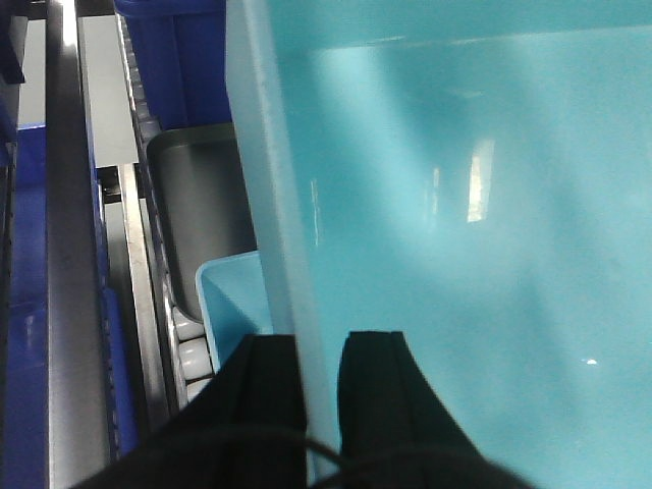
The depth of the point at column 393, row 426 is 8 cm.
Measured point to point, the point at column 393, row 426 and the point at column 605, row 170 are 20 cm apart.
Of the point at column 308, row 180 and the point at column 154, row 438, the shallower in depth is the point at column 154, row 438.
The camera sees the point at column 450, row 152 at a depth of 21 cm.
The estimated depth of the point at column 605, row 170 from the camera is 23 cm.
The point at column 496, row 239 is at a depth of 21 cm.
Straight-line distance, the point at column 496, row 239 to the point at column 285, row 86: 11 cm.
